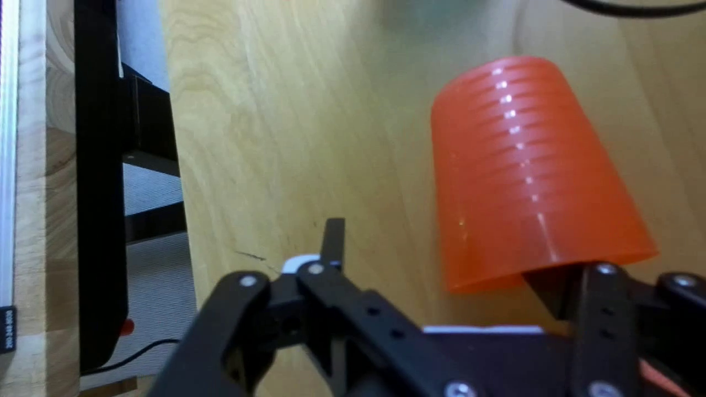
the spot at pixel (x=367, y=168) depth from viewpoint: 22.8 cm
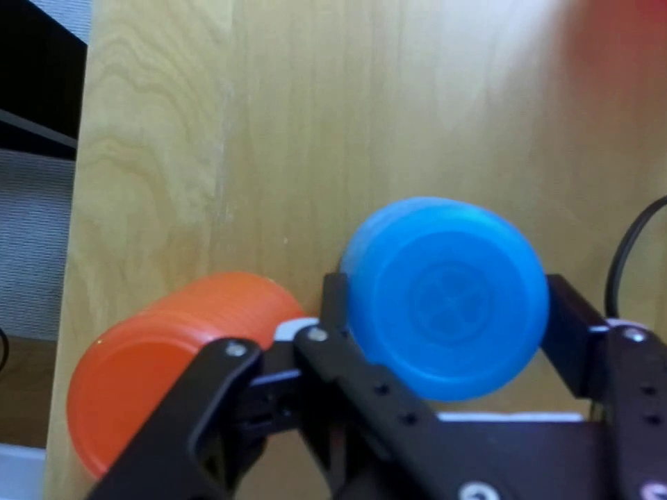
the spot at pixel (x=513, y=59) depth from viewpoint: 22.4 cm
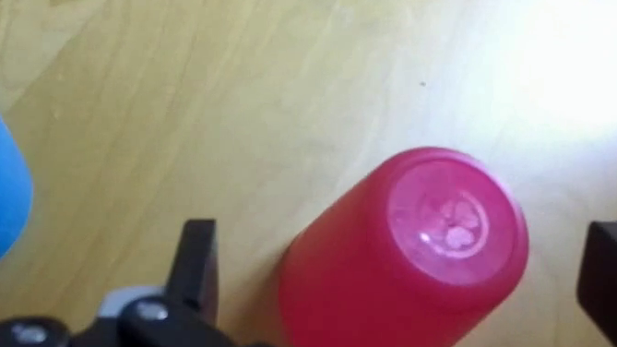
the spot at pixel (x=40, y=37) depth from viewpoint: 30.0 cm
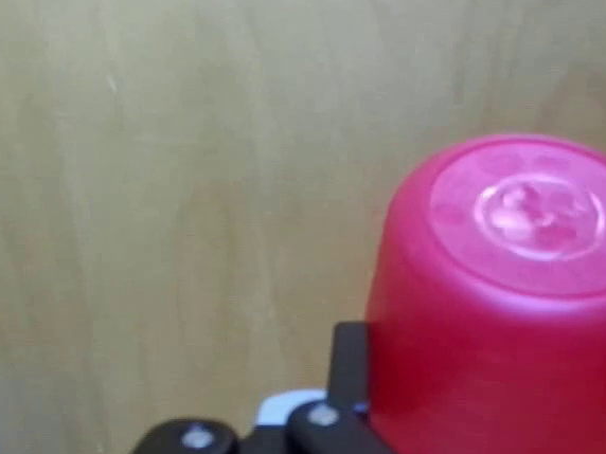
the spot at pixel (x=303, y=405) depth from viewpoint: 12.3 cm
